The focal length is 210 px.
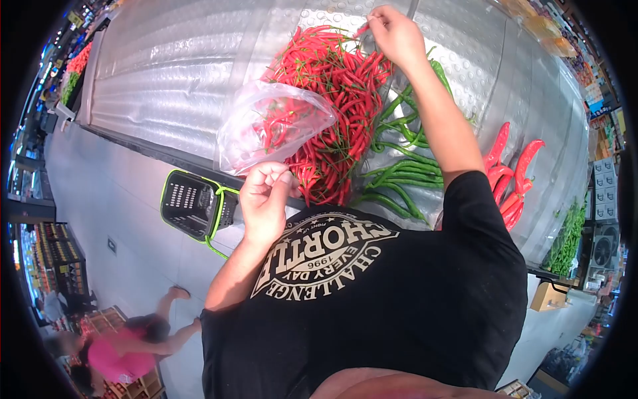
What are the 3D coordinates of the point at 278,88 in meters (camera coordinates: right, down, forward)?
(-0.082, -0.209, 0.346)

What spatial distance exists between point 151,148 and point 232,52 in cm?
53.5

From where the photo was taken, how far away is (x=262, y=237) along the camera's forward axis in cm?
29.3

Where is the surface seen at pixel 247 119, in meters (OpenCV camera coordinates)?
(-0.201, -0.212, 0.506)

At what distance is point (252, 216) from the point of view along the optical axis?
0.281 meters

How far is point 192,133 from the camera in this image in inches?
22.94

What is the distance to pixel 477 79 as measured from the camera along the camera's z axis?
366 millimetres

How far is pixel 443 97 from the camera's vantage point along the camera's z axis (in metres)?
0.261

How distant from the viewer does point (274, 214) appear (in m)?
0.279

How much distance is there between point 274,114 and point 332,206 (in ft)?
0.956

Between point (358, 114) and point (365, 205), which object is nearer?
point (358, 114)

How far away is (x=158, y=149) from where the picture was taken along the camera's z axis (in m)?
0.622

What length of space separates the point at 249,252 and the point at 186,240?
1.515 m

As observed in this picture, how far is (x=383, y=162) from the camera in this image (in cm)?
52.3

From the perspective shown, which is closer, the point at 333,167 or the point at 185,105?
the point at 333,167

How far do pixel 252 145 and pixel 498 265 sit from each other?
0.547 m

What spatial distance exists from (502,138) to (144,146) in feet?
4.237

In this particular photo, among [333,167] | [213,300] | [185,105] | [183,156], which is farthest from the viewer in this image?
[183,156]

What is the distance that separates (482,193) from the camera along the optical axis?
0.246m

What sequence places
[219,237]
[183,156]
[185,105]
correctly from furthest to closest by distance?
1. [219,237]
2. [183,156]
3. [185,105]

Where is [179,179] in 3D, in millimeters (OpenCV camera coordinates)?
(-991, -127, 1185)

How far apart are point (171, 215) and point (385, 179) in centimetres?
135.0
